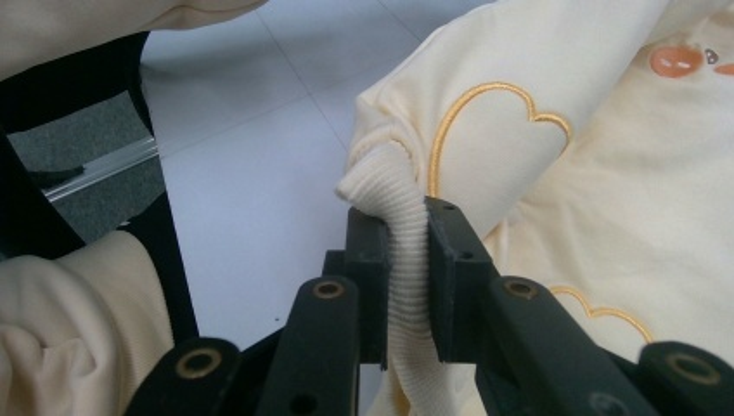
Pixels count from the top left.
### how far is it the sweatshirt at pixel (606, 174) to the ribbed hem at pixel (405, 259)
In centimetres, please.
about 15.8cm

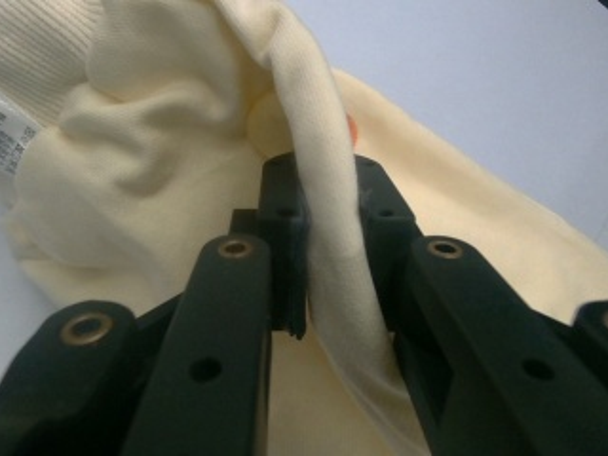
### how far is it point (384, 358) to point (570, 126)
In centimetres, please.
about 28.5cm

